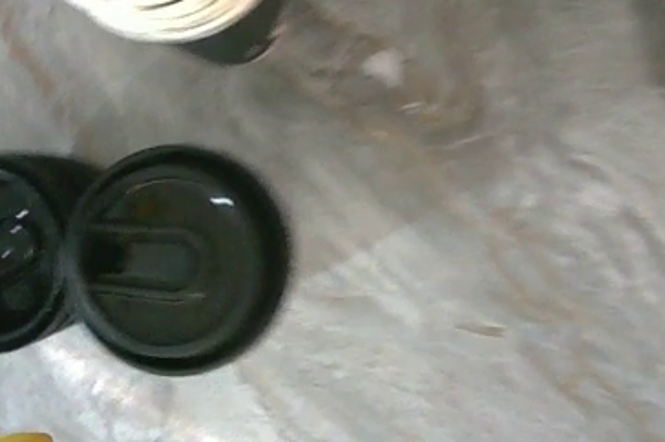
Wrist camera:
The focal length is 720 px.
To grasp the round black plastic lid @ (179, 247), the gripper must open about 8.2 cm.
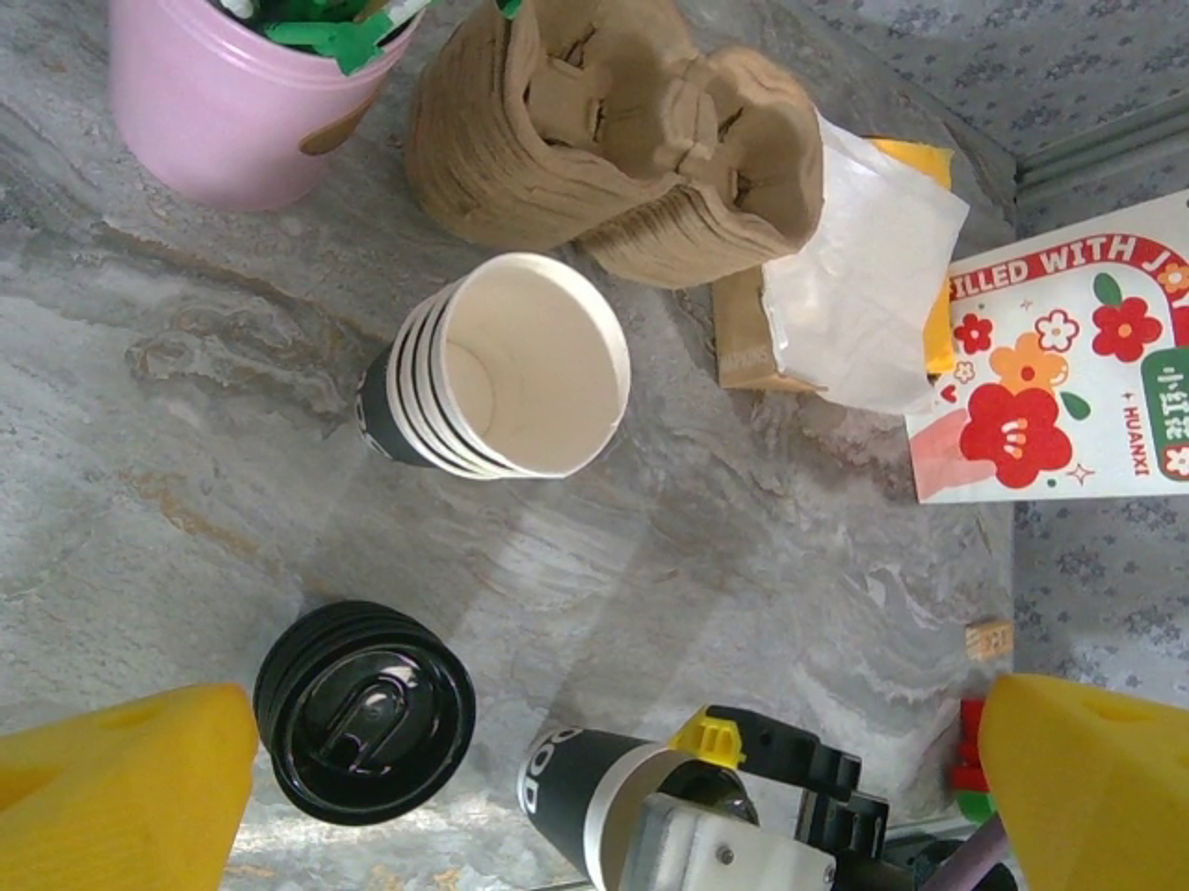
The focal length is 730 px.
To grasp the black lid, the gripper must open about 10.3 cm.
